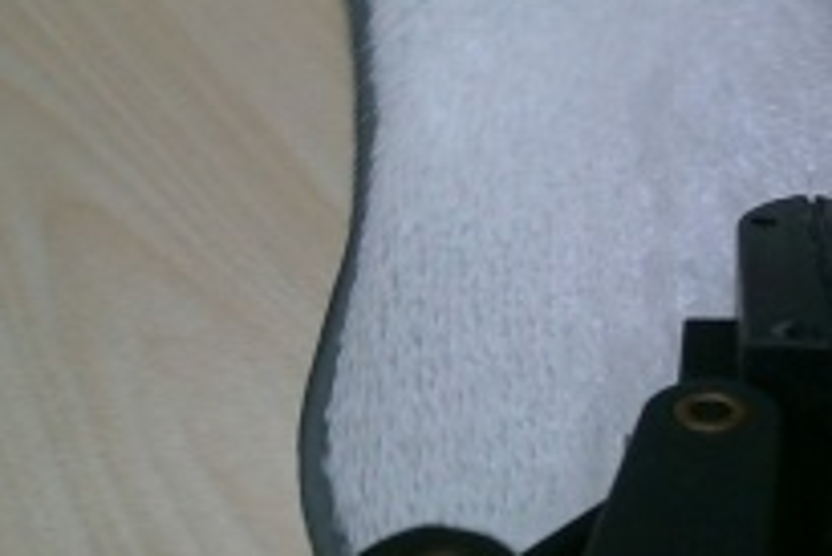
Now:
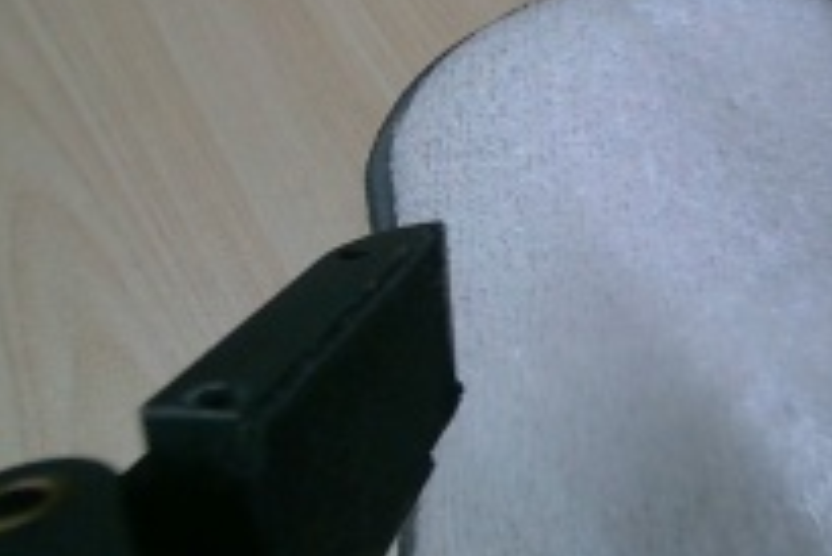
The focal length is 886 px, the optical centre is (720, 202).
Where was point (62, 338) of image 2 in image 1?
[27, 205]
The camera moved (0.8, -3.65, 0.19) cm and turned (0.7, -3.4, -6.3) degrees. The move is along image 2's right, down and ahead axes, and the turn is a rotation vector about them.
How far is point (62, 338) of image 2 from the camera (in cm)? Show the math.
In image 1: (27, 205)
Lens distortion: too large to triangulate
Depth by eye: about 16.6 cm
